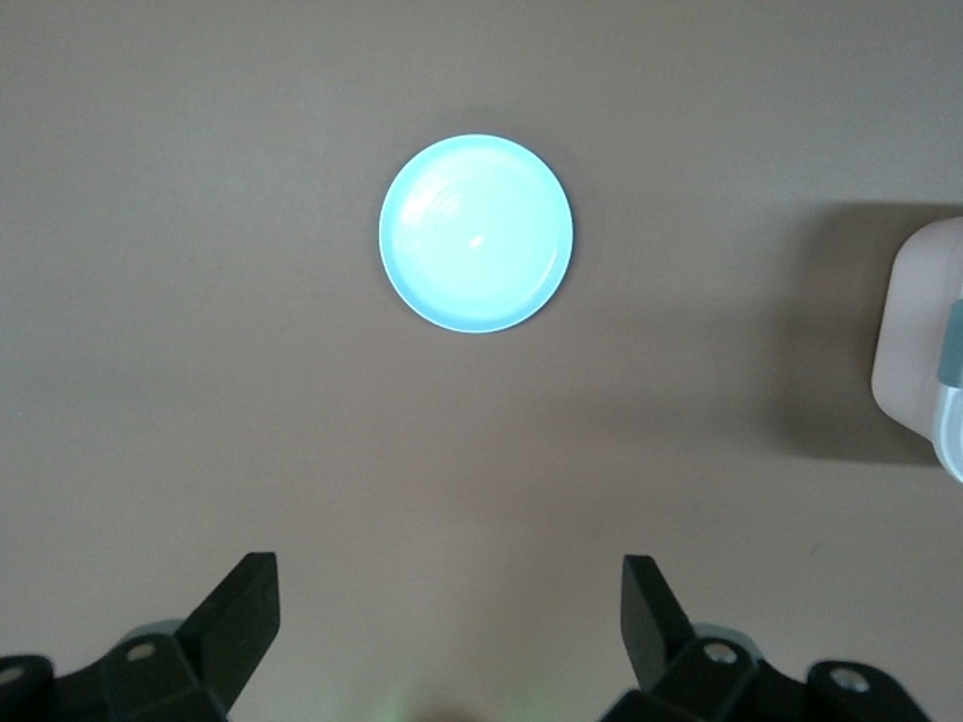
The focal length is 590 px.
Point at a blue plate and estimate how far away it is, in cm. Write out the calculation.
Location: (477, 233)
Endpoints: (476, 134), (476, 333)
Apparent size = 333 − 134 = 199 px
Physical size ≈ 18.6 cm
Distance from the camera = focal length × physical size / apparent size = 590 × 18.6 / 199 = 55.1 cm
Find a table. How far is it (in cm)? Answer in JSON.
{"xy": [447, 603], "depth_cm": 66.0}
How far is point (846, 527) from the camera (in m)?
0.614
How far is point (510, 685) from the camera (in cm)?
67.8
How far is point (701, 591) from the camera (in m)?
0.639
